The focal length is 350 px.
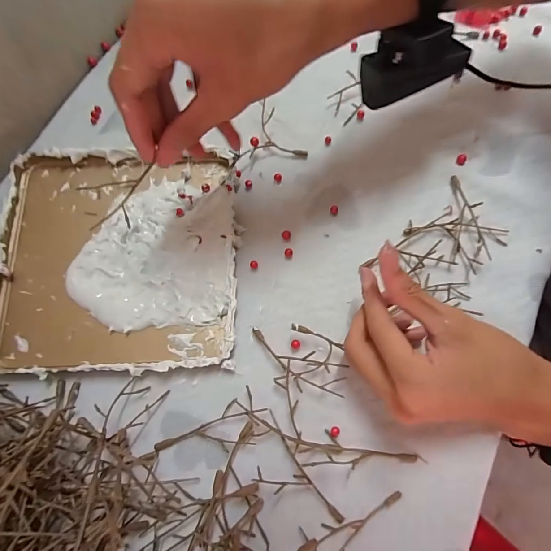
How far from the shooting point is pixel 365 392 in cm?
24.7

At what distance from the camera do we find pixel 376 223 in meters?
0.30

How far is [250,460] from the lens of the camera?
0.23 metres

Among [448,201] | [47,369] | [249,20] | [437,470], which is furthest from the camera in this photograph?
[448,201]

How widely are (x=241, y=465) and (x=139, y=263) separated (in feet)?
0.58

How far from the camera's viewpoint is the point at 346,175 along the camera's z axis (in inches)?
12.43

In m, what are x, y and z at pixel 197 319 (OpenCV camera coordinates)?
(-0.060, 0.035, 0.272)

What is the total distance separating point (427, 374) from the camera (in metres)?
0.18

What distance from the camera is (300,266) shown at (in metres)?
0.28

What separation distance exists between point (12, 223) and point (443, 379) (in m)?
0.35

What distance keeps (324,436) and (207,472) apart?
85 millimetres

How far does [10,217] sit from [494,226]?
1.321 ft

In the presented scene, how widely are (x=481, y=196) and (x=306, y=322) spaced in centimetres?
18.8

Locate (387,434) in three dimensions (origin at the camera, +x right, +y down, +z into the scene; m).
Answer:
(0.079, 0.112, 0.232)

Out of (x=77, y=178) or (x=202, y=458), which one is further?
(x=77, y=178)

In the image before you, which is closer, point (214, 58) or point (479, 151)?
point (214, 58)

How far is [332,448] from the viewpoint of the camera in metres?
0.23

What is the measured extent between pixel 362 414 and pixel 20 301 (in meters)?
0.28

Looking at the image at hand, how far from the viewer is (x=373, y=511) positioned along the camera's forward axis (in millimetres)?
214

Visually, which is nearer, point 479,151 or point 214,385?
point 214,385

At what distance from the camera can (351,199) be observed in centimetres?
30.7

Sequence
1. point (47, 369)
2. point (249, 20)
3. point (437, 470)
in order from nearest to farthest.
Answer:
point (249, 20) → point (437, 470) → point (47, 369)

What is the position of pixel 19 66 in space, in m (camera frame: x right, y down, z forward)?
(-0.216, -0.175, 0.322)
